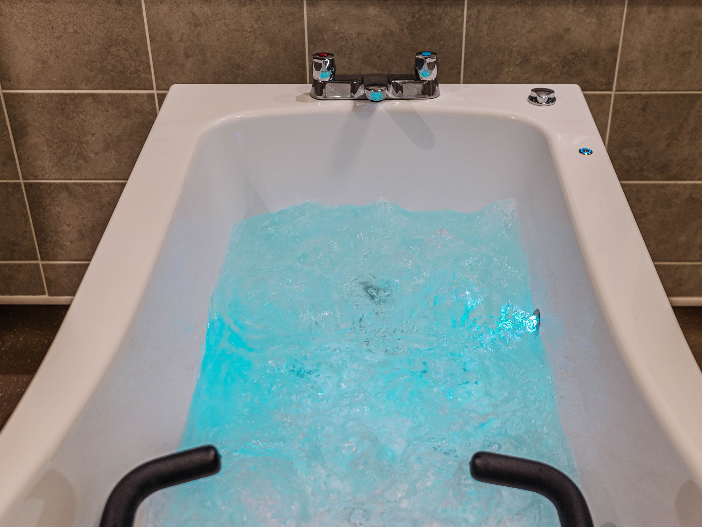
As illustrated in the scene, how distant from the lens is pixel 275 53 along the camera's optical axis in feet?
4.77

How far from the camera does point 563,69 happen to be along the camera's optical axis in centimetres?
145

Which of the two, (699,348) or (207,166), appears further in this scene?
(699,348)

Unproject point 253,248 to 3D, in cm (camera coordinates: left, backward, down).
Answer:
(18, -124, -3)

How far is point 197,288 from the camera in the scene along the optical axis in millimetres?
1081

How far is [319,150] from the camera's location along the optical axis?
1.37m

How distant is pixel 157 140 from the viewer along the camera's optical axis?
1.19 m

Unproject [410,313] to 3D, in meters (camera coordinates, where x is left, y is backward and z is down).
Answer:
(-0.10, -1.11, 0.08)

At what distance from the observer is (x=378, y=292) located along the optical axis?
114 centimetres

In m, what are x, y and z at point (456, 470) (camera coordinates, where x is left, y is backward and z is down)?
(-0.13, -0.86, 0.26)

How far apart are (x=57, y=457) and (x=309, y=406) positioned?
376mm

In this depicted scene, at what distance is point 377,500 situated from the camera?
831 mm

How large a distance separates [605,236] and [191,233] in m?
0.62

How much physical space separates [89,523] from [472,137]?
958 millimetres

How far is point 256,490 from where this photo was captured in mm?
826

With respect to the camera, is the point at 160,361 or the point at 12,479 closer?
the point at 12,479

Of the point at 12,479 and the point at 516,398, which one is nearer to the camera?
the point at 12,479

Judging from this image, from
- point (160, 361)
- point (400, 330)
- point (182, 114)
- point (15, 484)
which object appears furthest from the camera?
point (182, 114)

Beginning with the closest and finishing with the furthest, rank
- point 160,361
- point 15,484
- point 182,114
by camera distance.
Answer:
point 15,484
point 160,361
point 182,114

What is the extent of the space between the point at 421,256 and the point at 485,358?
0.24 metres

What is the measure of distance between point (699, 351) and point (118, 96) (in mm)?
1474

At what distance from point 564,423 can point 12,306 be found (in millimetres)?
1452

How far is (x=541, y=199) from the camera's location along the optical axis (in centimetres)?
121
